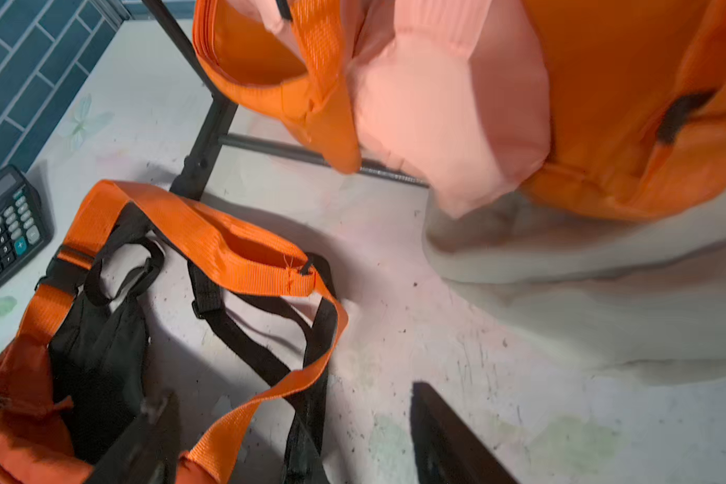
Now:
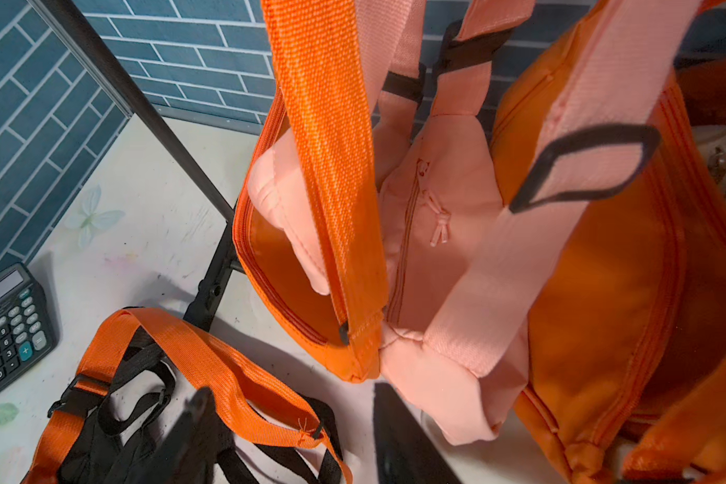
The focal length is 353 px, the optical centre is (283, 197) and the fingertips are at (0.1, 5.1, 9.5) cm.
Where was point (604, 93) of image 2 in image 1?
out of view
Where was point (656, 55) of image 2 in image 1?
out of view
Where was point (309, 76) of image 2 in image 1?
out of view
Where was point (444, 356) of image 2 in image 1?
[419, 34]
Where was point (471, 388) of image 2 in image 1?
[459, 79]
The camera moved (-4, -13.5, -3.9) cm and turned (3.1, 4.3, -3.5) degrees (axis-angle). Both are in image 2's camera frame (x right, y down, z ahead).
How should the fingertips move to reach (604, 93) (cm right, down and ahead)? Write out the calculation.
Same point in image 1: out of view, so can't triangulate
Estimated depth: about 10.0 cm
Right of the camera = (x - centre x) * depth / focal length = (604 - 283) * 10.0 / 353 = 9.1 cm
Down from the camera = (y - centre y) * depth / focal length = (93 - 197) * 10.0 / 353 = -2.9 cm
From the fingertips = (right, down, depth) - fingertips = (9.1, -2.9, 10.0) - (0.1, 5.1, 9.5) = (9.0, -8.0, 0.5) cm
Would the fingertips close on that exact spot? no
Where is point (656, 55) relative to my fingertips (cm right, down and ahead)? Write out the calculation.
Same point in image 1: out of view, so can't triangulate
Estimated depth: about 9.4 cm
Right of the camera: about 9.9 cm
Down from the camera: about -3.6 cm
From the fingertips = (right, down, depth) - fingertips = (9.9, -3.6, 9.4) - (0.1, 5.1, 9.5) = (9.8, -8.7, -0.1) cm
Would the fingertips close on that exact spot? no
